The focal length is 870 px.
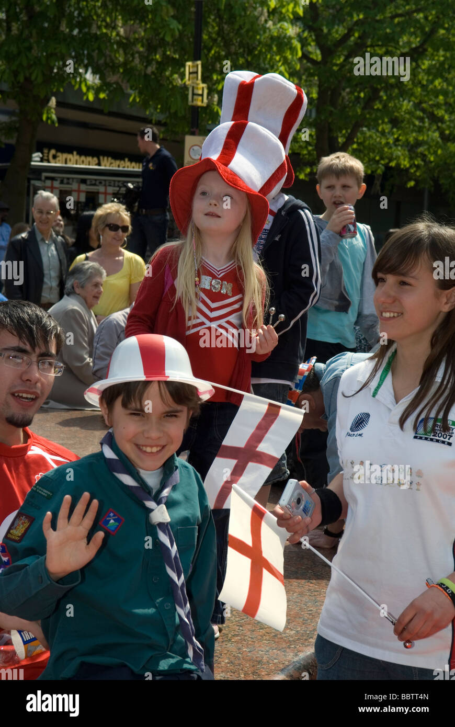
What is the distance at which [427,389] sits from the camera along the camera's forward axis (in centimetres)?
263

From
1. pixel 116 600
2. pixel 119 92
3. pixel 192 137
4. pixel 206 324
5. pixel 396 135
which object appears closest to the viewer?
pixel 116 600

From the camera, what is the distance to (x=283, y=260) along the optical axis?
4281mm

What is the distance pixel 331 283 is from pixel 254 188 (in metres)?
1.85

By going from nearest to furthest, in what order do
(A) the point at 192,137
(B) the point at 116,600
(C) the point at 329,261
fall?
(B) the point at 116,600
(C) the point at 329,261
(A) the point at 192,137

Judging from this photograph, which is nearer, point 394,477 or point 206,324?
point 394,477

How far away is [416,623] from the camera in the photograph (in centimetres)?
240

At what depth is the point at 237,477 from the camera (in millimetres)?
3238

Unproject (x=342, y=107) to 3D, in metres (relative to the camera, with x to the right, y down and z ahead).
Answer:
(2.88, -6.43, 21.83)

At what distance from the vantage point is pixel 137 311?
3877 millimetres

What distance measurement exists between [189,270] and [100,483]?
1.47 m

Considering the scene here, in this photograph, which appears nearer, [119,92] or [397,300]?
[397,300]

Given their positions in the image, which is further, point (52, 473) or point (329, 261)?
point (329, 261)

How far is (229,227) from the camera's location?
3795mm

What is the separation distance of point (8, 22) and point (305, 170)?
10.8 metres

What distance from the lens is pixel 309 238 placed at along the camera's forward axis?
13.9 feet

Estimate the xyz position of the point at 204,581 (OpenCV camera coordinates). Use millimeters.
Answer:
(-69, 659, 2627)

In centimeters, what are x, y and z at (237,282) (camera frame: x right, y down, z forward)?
(5, -36, 384)

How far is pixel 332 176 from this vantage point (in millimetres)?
5734

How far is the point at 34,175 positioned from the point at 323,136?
341 inches

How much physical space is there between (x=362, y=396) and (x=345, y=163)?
3.29 meters

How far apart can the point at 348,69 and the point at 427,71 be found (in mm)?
2266
